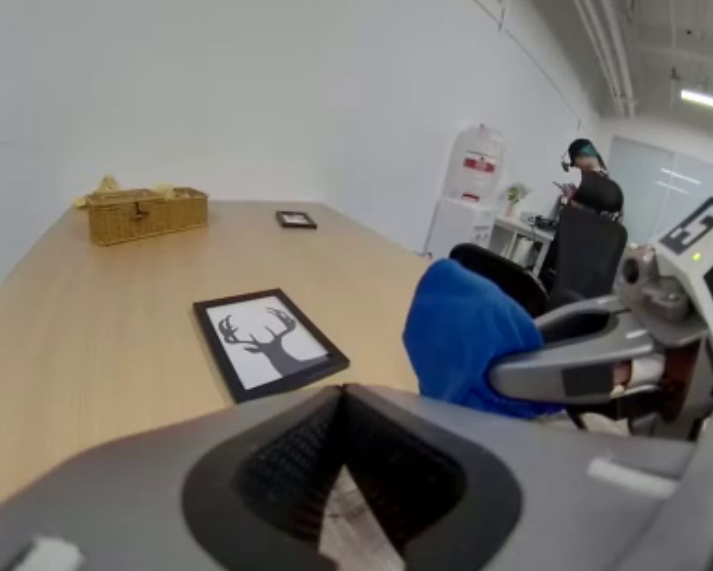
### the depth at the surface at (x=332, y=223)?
I'd estimate 0.974 m.

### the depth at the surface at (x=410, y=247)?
I'd estimate 1.771 m.

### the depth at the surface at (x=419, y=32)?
I'd estimate 1.073 m.

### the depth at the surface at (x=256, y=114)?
I'd estimate 0.903 m.

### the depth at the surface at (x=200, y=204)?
I'd estimate 0.679 m.

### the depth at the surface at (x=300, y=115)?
I'd estimate 1.000 m.

